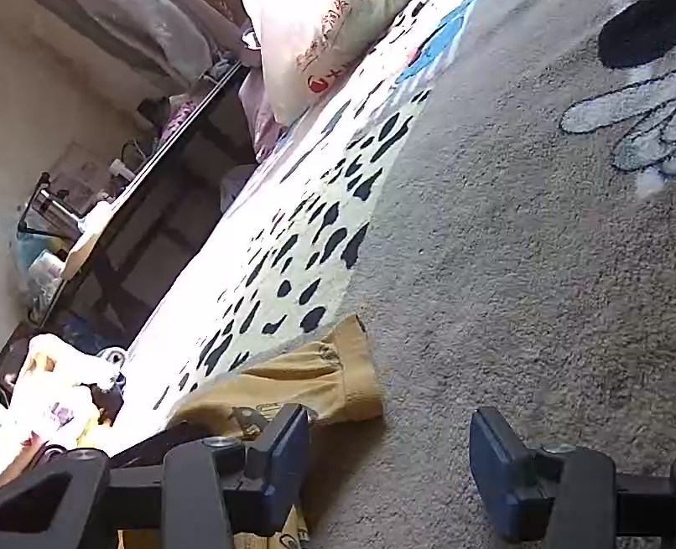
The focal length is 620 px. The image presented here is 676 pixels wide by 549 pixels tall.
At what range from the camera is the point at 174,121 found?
1.879 metres

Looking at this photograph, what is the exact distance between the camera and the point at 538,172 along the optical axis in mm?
253

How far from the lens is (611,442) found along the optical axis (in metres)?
0.133

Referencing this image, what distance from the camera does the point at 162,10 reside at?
6.085ft

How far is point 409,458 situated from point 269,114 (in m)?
1.282

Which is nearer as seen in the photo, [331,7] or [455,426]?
[455,426]

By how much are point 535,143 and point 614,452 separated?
17.6 cm

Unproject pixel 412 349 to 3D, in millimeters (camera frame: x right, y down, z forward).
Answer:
(29, 30, 243)

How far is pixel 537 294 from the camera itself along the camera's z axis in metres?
0.198

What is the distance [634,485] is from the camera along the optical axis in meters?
0.085

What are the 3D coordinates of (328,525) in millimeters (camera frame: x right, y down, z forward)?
(-4, 88, 208)

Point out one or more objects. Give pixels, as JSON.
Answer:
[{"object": "yellow garment", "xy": [295, 385]}]

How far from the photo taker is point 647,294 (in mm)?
153

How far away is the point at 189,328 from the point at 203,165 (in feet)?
5.911

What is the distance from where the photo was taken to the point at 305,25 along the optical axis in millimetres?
1100

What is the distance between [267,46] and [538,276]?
3.756 ft

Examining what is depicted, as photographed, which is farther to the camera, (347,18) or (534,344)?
(347,18)

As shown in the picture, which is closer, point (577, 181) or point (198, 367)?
point (577, 181)
